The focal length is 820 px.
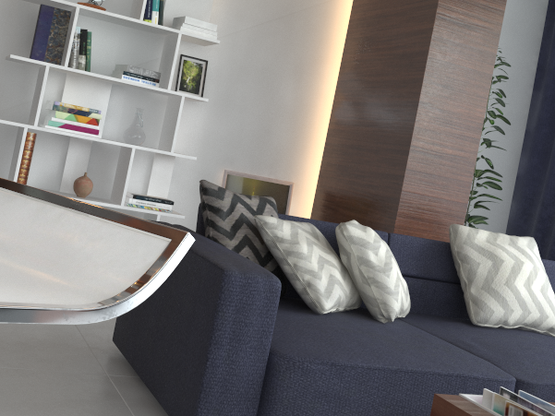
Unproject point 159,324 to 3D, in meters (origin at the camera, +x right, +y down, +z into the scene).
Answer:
(-0.37, 0.36, 2.60)

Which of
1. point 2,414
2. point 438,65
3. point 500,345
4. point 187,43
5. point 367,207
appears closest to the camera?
point 2,414

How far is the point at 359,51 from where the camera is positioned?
518 centimetres

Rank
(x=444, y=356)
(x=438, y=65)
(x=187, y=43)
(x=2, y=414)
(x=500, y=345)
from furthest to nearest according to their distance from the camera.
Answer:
(x=187, y=43) → (x=438, y=65) → (x=500, y=345) → (x=444, y=356) → (x=2, y=414)

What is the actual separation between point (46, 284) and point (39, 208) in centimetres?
18

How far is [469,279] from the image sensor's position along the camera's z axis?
3.31m

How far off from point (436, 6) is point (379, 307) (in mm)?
2191

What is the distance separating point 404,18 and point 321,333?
2.77m

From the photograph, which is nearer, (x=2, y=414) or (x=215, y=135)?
(x=2, y=414)

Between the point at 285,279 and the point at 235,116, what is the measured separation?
2.43m

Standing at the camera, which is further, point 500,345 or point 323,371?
point 500,345

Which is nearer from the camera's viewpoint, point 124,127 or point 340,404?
point 340,404

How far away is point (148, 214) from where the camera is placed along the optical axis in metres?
5.04

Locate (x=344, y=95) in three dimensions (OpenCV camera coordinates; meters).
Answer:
(0.44, -0.73, 5.27)

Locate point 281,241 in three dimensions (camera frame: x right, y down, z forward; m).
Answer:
(0.01, 0.11, 2.83)

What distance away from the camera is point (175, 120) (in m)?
4.84

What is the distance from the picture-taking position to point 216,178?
17.3 ft

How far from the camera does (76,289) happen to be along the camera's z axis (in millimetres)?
817

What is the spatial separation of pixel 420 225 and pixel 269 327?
8.16 feet

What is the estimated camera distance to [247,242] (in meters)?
2.86

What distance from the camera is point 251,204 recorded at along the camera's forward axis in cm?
296

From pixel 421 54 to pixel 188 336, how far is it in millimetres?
2706

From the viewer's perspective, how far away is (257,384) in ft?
7.33
